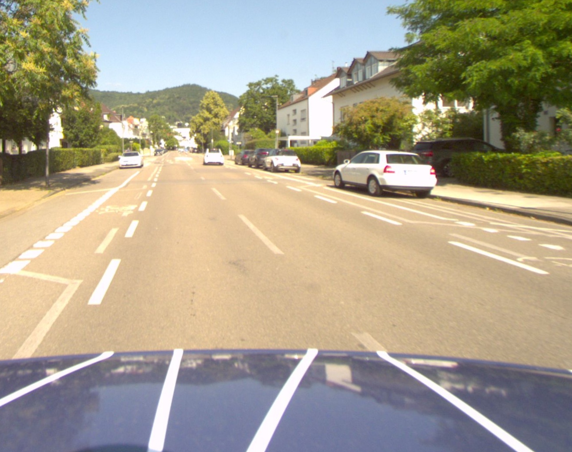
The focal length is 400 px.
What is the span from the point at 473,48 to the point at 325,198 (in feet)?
20.3

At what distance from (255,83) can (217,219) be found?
72.7m

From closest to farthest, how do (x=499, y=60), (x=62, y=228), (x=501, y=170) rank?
(x=62, y=228) < (x=499, y=60) < (x=501, y=170)

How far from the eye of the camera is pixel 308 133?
167 ft

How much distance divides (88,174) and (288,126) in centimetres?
4072

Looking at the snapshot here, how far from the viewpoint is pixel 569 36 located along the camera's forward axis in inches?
554

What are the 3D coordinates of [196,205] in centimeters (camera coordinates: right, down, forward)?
(-256, -52, 1108)

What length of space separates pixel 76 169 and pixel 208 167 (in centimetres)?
1045

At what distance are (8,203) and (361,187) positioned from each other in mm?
11490

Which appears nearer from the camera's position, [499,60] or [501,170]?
[499,60]

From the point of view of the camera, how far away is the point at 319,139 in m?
41.9

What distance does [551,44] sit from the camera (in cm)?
1293

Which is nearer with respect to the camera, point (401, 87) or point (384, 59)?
point (401, 87)

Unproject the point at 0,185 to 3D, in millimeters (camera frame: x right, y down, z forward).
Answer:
(-11830, -1433, 14161)

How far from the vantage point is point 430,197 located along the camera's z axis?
13.5 meters

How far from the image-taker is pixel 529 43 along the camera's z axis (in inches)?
525

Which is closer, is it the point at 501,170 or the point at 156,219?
the point at 156,219

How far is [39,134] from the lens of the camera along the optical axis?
15.3 m

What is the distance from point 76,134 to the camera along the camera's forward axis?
3093 cm

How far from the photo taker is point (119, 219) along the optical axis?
877 centimetres

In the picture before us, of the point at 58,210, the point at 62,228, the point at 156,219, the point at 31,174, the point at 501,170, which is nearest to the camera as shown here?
the point at 62,228

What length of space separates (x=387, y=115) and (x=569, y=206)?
14110 mm

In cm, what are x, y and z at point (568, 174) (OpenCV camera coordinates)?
(737, -159, 1324)
